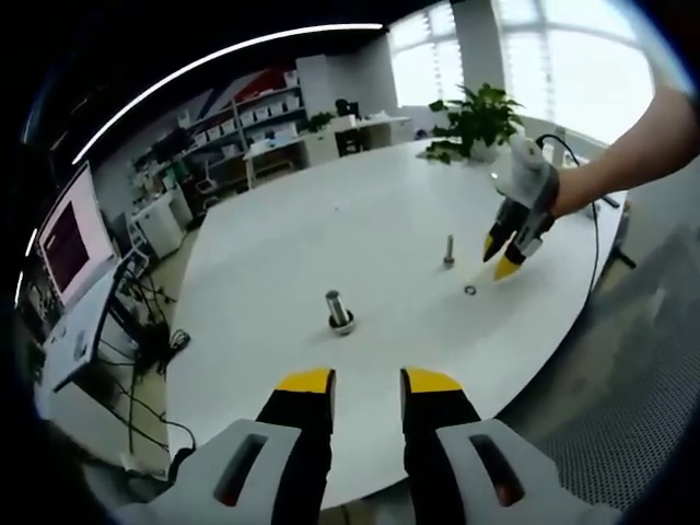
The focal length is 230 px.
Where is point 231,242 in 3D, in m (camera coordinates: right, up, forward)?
(-0.391, 0.075, 0.599)

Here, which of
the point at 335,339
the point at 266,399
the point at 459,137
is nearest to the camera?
the point at 266,399

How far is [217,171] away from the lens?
376.1 centimetres

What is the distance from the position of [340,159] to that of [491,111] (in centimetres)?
77.0

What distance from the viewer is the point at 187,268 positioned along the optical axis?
1.776 feet

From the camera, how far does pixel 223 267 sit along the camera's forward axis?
50.2cm

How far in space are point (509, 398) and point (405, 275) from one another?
9.98 inches

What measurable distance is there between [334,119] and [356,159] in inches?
82.96

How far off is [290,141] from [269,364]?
2930 millimetres

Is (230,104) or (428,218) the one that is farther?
(230,104)

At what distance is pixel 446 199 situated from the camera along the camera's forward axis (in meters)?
0.576

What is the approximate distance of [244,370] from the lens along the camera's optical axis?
0.284 m

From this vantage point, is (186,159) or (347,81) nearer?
(186,159)

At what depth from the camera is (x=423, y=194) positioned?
61.7cm

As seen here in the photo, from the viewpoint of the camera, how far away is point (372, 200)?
2.061ft

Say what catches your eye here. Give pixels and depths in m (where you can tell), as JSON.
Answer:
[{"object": "thin stud", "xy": [448, 251], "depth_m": 0.364}, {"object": "potted plant", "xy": [476, 115], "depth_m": 0.674}, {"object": "thick stud", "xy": [339, 311], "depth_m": 0.293}, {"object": "lit monitor", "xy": [61, 247]}]

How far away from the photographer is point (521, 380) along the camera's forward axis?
0.210 metres

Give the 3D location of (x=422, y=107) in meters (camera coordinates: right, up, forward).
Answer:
(0.945, 2.587, 3.017)
